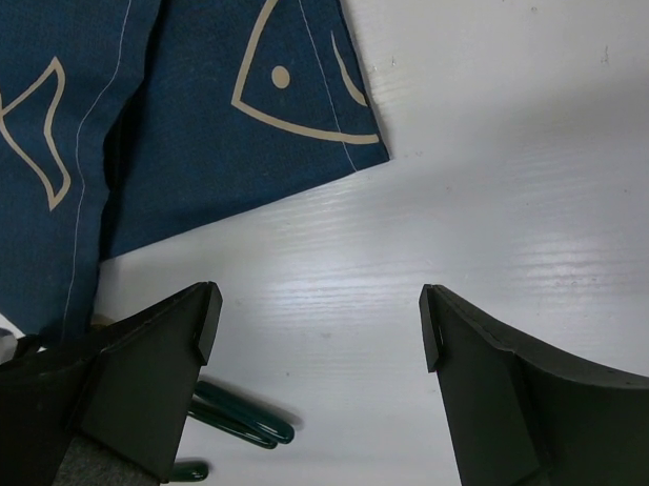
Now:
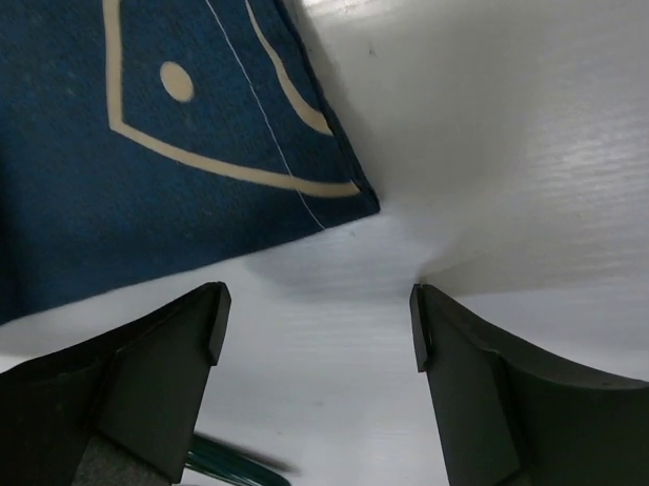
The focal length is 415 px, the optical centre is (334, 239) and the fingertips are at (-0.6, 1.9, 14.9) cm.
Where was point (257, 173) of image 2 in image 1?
[319, 131]
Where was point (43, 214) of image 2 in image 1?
[167, 160]
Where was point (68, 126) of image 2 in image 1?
[204, 101]
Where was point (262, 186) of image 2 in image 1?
[320, 140]
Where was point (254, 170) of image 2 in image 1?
[317, 130]
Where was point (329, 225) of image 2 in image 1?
[358, 167]
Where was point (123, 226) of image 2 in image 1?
[220, 170]
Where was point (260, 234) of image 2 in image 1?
[314, 172]
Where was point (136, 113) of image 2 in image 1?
[250, 95]
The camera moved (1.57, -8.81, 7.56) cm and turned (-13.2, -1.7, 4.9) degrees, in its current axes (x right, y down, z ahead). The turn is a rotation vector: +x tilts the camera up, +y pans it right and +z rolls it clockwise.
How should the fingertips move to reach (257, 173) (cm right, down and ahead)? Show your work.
In image 1: (319, 131)
Lens distortion: small
Corrected for the turn = (319, 131) rotated by (13.2, 1.7, -4.9) degrees = (316, 22)
Shift in y = 22 − 173 = -151 px
Pixels from centre = 22 − 239 = -217 px
Depth = (focal length × move down − pixels from centre × move ahead) ÷ shift = (415 × (-8.81) − (-217) × 7.56) ÷ (-151) = (-3656.15 − (-1640.52)) ÷ (-151) = -2015.63 ÷ (-151) = 13.3 cm
Right of the camera = (x − centre x) × depth ÷ focal length = (257 − 334) × 13.3 ÷ 415 = -2.5 cm
Down from the camera = (y − centre y) × depth ÷ focal length = (173 − 239) × 13.3 ÷ 415 = -2.1 cm
From the fingertips = (right, down, depth) − fingertips = (-2.5, -2.1, 13.3) − (-0.6, 1.9, 14.9) = (-1.9, -4.0, -1.6) cm
Would closing now pinch that exact spot? no
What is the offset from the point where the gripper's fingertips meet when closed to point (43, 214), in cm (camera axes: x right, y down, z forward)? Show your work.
In image 1: (167, 160)
Lens distortion: small
Corrected for the turn = (167, 160) rotated by (13.2, 1.7, -4.9) degrees = (159, 72)
Shift in y = 72 − 214 = -142 px
Pixels from centre = 72 − 239 = -167 px
Depth = (focal length × move down − pixels from centre × move ahead) ÷ shift = (415 × (-8.81) − (-167) × 7.56) ÷ (-142) = (-3656.15 − (-1262.52)) ÷ (-142) = -2393.63 ÷ (-142) = 16.9 cm
Right of the camera ≈ -12.0 cm
Down from the camera ≈ -1.1 cm
From the fingertips = (right, down, depth) − fingertips = (-12.0, -1.1, 16.9) − (-0.6, 1.9, 14.9) = (-11.4, -3.0, 2.0) cm
Would closing now pinch that exact spot? no
